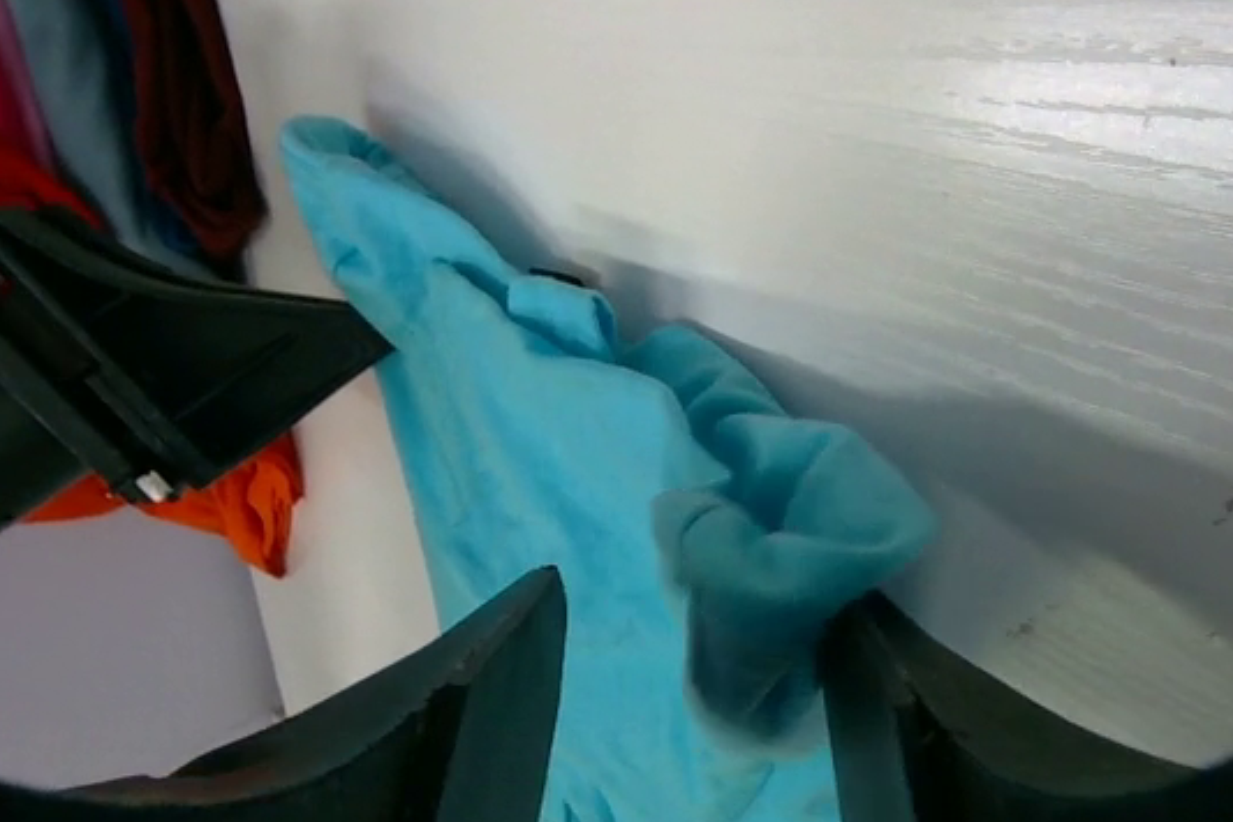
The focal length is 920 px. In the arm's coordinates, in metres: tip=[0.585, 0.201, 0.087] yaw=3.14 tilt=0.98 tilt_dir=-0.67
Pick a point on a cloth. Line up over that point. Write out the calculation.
Cloth: at (639, 468)
Going straight down, the gripper lands at: (692, 576)
Gap right in the picture ≈ -0.055 m
Gap up in the picture ≈ -0.003 m
Picture right, in the arm's axes = (cos(yaw), sin(yaw)) = (cos(3.14), sin(3.14)) = (-1.000, 0.002)
Picture up, in the arm's axes = (-sin(yaw), cos(yaw)) = (-0.002, -1.000)
Move = gap right · picture right + gap up · picture up = -0.055 · (-1.000, 0.002) + (-0.003) · (-0.002, -1.000) = (0.055, 0.003) m
New position = tip + move = (0.585, 0.201) + (0.055, 0.003) = (0.640, 0.204) m
Distance to move = √(0.055² + 0.003²) = 0.055 m
Lined up before moving (within 0.02 m)? 0.055 ≥ 0.02, so no
